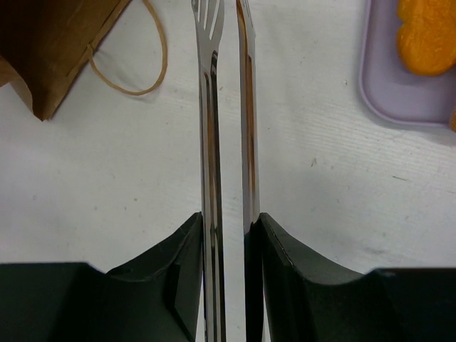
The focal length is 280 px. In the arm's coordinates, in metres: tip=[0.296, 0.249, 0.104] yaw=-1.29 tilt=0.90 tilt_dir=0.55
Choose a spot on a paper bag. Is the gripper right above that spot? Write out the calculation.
Paper bag: pixel (46, 35)
Spot straight below the gripper: (266, 194)
Offset right in the image ≈ -0.233 m
Offset up in the image ≈ 0.162 m
Image right, in the arm's axes = (cos(yaw), sin(yaw)) = (cos(-1.29), sin(-1.29)) = (0.277, -0.961)
Image up, in the arm's axes = (-sin(yaw), cos(yaw)) = (0.961, 0.277)
Move = offset right × image right + offset up × image up = -0.233 × (0.277, -0.961) + 0.162 × (0.961, 0.277) = (0.091, 0.269) m
New position = tip + move = (0.296, 0.249) + (0.091, 0.269) = (0.387, 0.518) m
Distance to move = √(0.091² + 0.269²) = 0.284 m
Lined up (within 0.02 m)? 0.284 ≥ 0.02, so no
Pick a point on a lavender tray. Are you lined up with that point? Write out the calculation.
Lavender tray: pixel (404, 97)
Spot straight below the gripper: (266, 194)
Offset right in the image ≈ 0.102 m
Offset up in the image ≈ 0.074 m
Image right, in the arm's axes = (cos(yaw), sin(yaw)) = (cos(-1.29), sin(-1.29)) = (0.277, -0.961)
Image up, in the arm's axes = (-sin(yaw), cos(yaw)) = (0.961, 0.277)
Move = offset right × image right + offset up × image up = 0.102 × (0.277, -0.961) + 0.074 × (0.961, 0.277) = (0.099, -0.078) m
New position = tip + move = (0.296, 0.249) + (0.099, -0.078) = (0.395, 0.171) m
Distance to move = √(0.099² + (-0.078)²) = 0.126 m
Lined up (within 0.02 m)? 0.126 ≥ 0.02, so no
